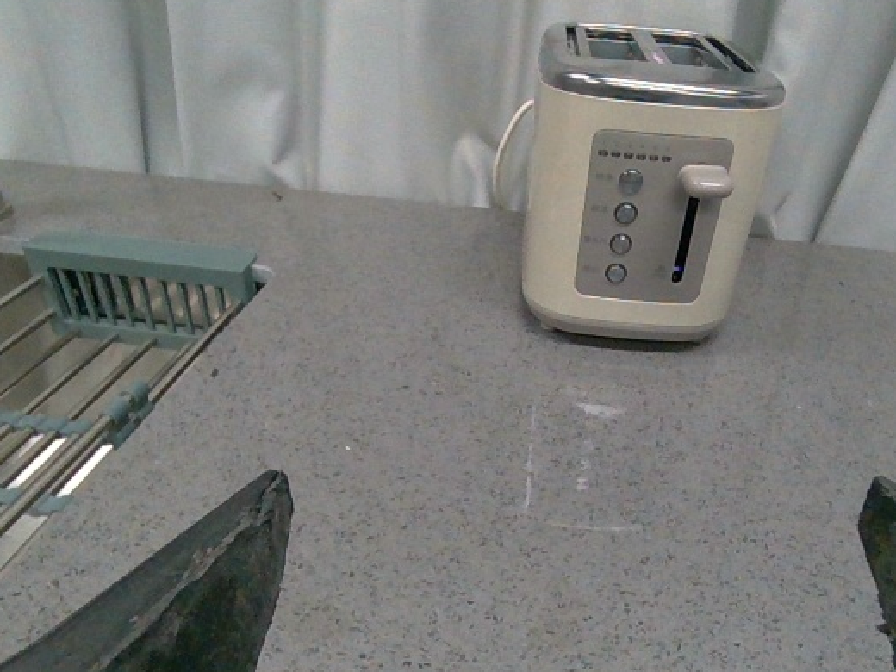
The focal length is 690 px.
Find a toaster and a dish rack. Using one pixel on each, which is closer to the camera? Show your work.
Toaster: pixel (657, 119), depth ≈ 40.1 cm
Dish rack: pixel (80, 359), depth ≈ 59.1 cm
Compare the depths: 40.1 < 59.1
Closer: toaster
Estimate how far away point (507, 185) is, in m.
0.711
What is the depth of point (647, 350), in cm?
50.2
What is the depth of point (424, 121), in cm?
69.0
